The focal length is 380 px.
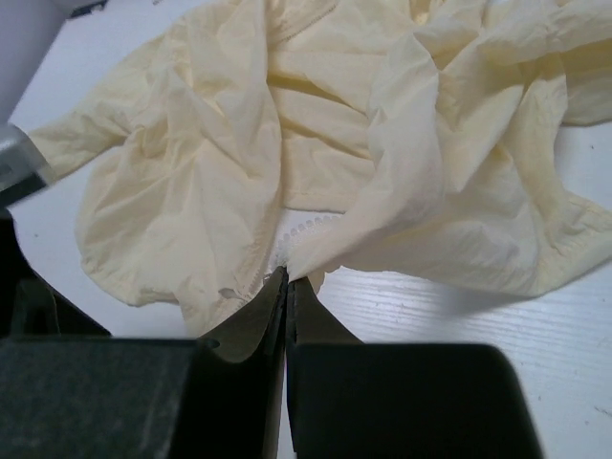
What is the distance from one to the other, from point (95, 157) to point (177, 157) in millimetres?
162

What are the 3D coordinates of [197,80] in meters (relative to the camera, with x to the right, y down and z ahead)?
(-0.131, -0.186, 0.449)

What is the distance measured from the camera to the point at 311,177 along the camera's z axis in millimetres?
354

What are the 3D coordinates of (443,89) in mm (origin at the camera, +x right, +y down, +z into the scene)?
(98, -104, 266)

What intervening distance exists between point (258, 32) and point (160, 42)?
200mm

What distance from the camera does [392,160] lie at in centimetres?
15.1

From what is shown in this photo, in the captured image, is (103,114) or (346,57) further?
(103,114)

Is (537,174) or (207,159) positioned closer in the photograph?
(537,174)

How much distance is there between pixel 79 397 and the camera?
3.1 cm

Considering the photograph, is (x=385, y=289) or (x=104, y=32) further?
(x=104, y=32)

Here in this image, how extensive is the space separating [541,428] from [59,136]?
0.613 m

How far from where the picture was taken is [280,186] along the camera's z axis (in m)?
0.350

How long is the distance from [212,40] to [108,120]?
0.170 metres

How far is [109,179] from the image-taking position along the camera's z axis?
0.427 metres

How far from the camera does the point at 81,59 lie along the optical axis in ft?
2.145

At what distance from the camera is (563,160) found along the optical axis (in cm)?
27.3

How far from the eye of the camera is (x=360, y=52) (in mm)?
375

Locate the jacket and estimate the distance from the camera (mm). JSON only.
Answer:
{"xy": [316, 143], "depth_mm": 363}
